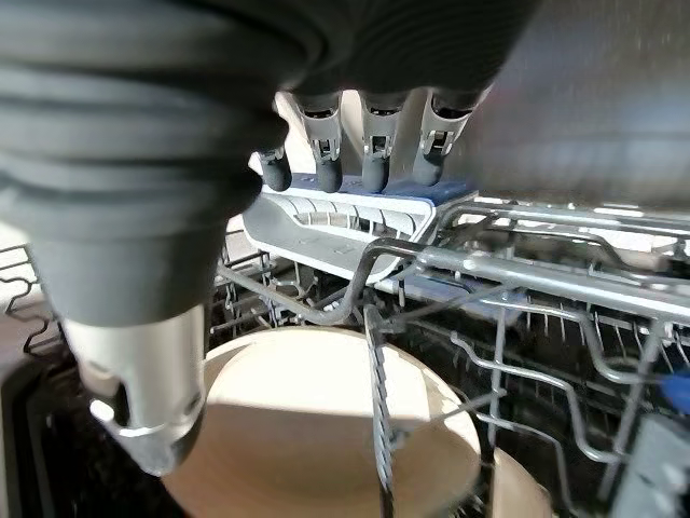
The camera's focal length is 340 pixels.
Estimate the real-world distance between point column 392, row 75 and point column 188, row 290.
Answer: Around 0.065 meters
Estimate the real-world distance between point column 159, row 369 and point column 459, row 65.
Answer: Around 0.094 meters
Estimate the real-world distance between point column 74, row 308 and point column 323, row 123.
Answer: Around 0.123 meters
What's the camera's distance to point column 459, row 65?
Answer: Around 0.077 meters
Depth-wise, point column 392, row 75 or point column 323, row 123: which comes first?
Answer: Point column 392, row 75
